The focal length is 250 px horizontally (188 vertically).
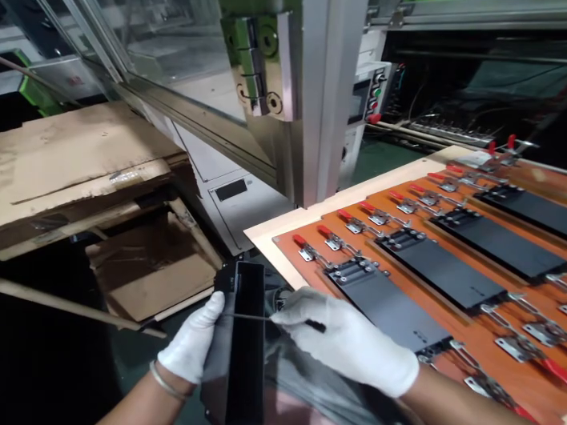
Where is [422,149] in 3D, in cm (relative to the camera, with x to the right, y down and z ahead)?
(93.7, -57.5, 188.0)

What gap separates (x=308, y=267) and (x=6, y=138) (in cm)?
84.6

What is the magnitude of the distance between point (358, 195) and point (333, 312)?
21.27 inches

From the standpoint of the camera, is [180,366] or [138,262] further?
[138,262]

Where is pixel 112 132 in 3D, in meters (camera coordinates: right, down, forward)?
(-0.362, -0.227, 0.481)

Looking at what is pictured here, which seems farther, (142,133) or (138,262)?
(138,262)

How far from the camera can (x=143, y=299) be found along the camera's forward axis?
2.879 ft

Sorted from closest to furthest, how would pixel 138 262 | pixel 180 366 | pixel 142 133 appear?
1. pixel 180 366
2. pixel 142 133
3. pixel 138 262

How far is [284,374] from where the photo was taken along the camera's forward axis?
450mm

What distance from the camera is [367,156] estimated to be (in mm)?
1994

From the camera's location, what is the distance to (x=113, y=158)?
40.0 cm

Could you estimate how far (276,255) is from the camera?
589 mm

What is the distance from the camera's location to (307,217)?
67.8cm

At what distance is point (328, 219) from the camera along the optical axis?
662 mm

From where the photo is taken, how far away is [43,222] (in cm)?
39.2

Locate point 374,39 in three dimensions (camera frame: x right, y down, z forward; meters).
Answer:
(0.233, -0.599, 0.679)

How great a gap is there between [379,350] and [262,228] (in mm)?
442

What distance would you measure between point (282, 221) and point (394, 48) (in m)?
1.634

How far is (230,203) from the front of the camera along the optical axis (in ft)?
2.738

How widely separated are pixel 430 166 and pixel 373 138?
1.347 m

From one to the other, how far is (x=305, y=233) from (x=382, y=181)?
33.8 centimetres

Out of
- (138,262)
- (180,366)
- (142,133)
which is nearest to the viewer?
(180,366)
